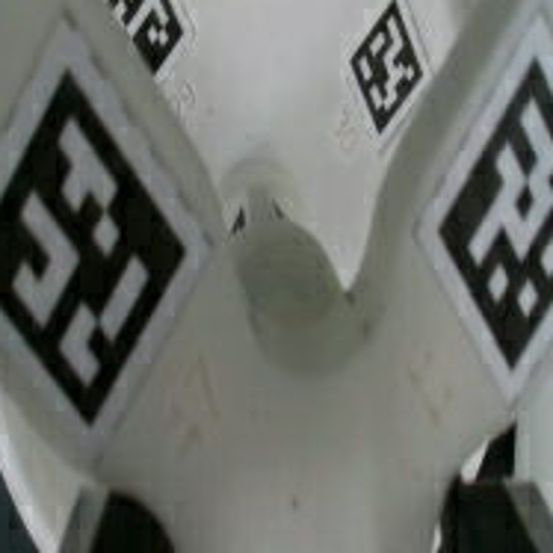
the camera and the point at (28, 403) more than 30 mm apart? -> Yep
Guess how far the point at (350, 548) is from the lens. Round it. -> Maybe 7 cm.
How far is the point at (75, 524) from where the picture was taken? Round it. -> About 7 cm from the camera.
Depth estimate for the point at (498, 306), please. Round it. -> The depth is 7 cm.
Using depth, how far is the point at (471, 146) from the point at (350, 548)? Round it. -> Somewhere around 4 cm.
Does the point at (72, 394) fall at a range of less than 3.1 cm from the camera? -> Nope
